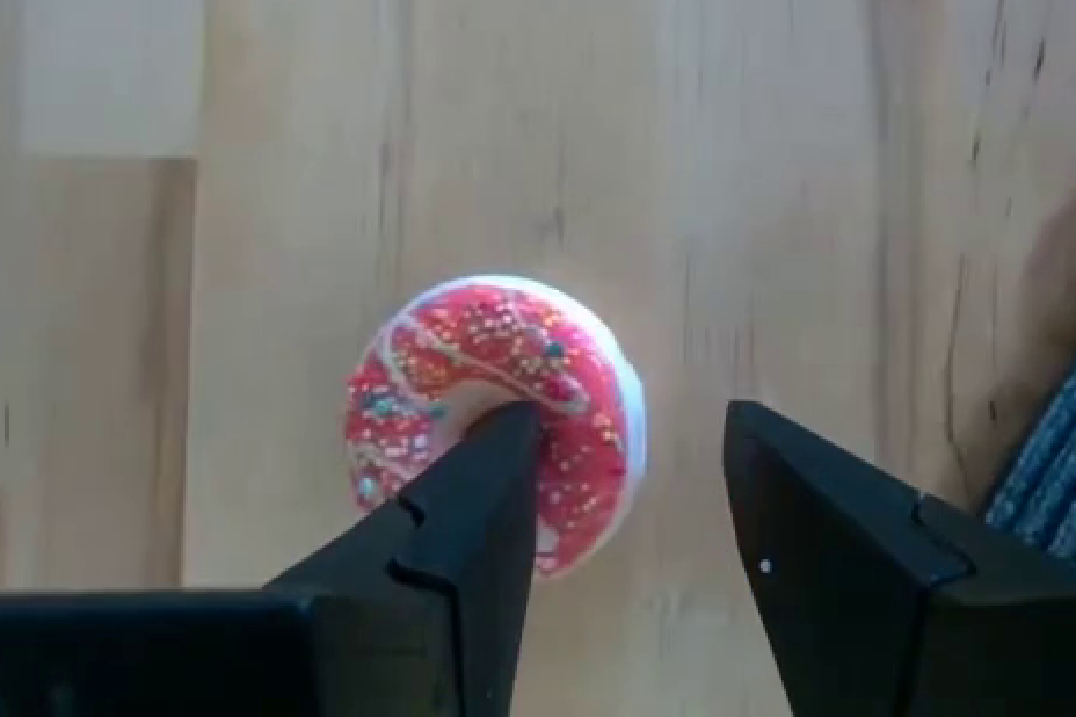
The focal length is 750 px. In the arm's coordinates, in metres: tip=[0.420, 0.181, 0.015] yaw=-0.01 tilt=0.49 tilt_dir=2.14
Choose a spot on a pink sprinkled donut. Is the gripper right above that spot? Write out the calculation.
Pink sprinkled donut: at (587, 435)
Spot straight below the gripper: (645, 428)
Offset right in the picture: about -0.007 m
Offset up in the picture: about 0.000 m
Picture right, in the arm's axes = (cos(yaw), sin(yaw)) = (cos(-0.01), sin(-0.01)) = (1.000, -0.010)
Picture up, in the arm's axes = (-sin(yaw), cos(yaw)) = (0.010, 1.000)
Move = offset right * picture right + offset up * picture up = -0.007 * (1.000, -0.010) + 0.000 * (0.010, 1.000) = (-0.007, 0.000) m
Target = tip + move = (0.420, 0.181) + (-0.007, 0.000) = (0.413, 0.181) m
Distance to move = sqrt((-0.007)^2 + 0.000^2) = 0.007 m
Lined up (within 0.02 m)? 0.007 < 0.02, so yes
